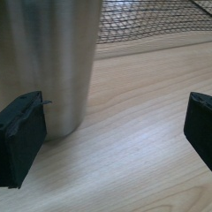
How far are the brushed-steel tumbler at (39, 56) and the point at (173, 83) from each other?
1: 9.6 centimeters 2: 21.0 centimeters 3: 45.8 centimeters
2
i need the depth for the point at (181, 158)
1: 12.6 centimeters 2: 20.0 centimeters 3: 7.9 centimeters 4: 5.0 centimeters
2
How far from the camera would you say the brushed-steel tumbler at (39, 56) is?
1: 10.9 centimeters 2: 17.2 centimeters
1
When you look at this picture and think about how far things are from the camera, which would you say is nearer, the point at (189, 171) or the point at (139, 34)?
1: the point at (139, 34) 2: the point at (189, 171)
2
What's the depth to the point at (150, 113)?
1: 5.2 centimeters 2: 11.0 centimeters 3: 23.1 centimeters 4: 2.5 centimeters
3
Of the point at (120, 181) and the point at (173, 83), which is a longer way from the camera?
1: the point at (120, 181) 2: the point at (173, 83)
2
Any idea how far the point at (136, 98) is from the point at (120, 181)?
1: 10.6 centimeters 2: 6.6 centimeters 3: 17.0 centimeters 4: 4.1 centimeters
1
